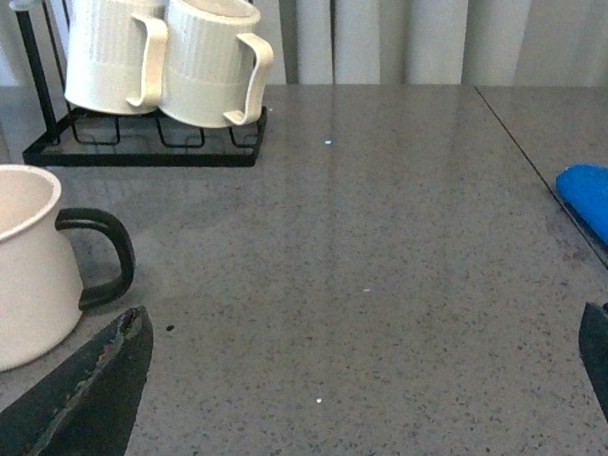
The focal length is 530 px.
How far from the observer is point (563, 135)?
0.564 metres

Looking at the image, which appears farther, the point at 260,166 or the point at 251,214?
the point at 260,166

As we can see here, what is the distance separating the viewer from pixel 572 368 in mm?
294

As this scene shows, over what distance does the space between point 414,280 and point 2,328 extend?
245 millimetres

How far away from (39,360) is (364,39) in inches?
21.77

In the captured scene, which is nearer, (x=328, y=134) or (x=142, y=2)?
(x=142, y=2)

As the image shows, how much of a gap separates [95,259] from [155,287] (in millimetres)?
59

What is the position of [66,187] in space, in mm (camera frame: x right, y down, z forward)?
(-214, -37, 476)

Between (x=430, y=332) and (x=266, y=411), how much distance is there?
10.8cm

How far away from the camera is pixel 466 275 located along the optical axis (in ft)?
1.190

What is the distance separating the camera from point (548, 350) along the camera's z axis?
305 mm

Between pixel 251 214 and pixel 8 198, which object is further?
pixel 251 214

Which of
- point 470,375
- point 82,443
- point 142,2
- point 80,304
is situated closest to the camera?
point 82,443

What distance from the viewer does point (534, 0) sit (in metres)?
0.673

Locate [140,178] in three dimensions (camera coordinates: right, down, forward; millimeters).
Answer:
(-151, -47, 489)

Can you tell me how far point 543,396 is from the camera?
27.9 centimetres

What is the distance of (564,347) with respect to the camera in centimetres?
30.7

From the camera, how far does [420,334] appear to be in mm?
317

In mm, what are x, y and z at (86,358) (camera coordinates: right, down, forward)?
(-33, 20, 83)

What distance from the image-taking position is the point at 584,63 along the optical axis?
2.423 ft

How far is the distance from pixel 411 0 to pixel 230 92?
366 mm

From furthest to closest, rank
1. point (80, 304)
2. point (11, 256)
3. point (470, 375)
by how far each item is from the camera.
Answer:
point (80, 304) > point (470, 375) > point (11, 256)

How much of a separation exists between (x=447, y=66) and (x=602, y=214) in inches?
15.06
